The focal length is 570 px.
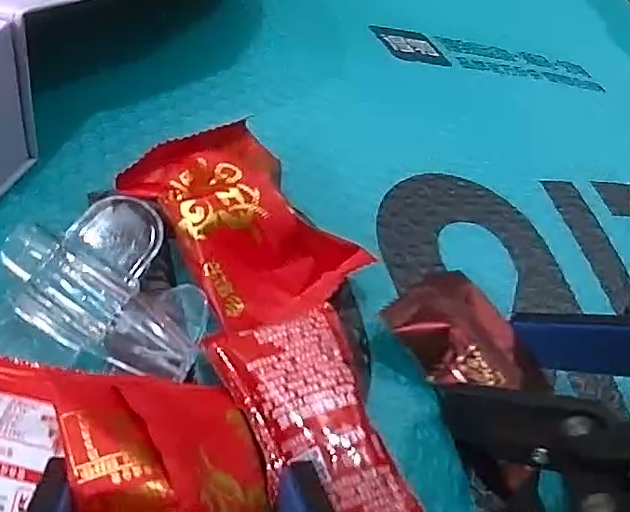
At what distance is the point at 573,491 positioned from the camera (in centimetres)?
10.9

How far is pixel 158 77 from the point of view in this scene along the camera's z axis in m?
0.23

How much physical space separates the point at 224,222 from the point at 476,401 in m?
0.09

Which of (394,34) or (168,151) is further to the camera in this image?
(394,34)

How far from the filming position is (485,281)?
0.674 feet

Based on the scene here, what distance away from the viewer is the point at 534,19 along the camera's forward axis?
416 mm

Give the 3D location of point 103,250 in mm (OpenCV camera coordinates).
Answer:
(-58, -2, 152)

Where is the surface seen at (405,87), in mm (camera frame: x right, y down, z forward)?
(48, -84, 278)

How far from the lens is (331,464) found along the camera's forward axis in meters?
0.13

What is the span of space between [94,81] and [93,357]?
0.14 metres

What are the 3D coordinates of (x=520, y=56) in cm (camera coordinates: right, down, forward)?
(14.3, -13.4, 35.3)

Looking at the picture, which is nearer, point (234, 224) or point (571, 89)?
point (234, 224)

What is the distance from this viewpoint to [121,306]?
143mm

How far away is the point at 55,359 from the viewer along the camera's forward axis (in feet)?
0.45

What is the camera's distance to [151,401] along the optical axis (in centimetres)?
11.2

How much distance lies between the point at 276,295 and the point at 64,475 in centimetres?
8.5

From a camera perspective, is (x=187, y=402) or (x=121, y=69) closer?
(x=187, y=402)

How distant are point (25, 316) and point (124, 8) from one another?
0.642 feet

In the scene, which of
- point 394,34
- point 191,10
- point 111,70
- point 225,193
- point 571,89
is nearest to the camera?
point 225,193

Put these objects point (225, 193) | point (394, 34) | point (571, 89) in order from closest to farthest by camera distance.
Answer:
point (225, 193), point (394, 34), point (571, 89)

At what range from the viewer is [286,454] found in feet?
0.41

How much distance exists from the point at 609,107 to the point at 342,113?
0.22 meters

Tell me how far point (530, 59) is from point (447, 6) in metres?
0.07
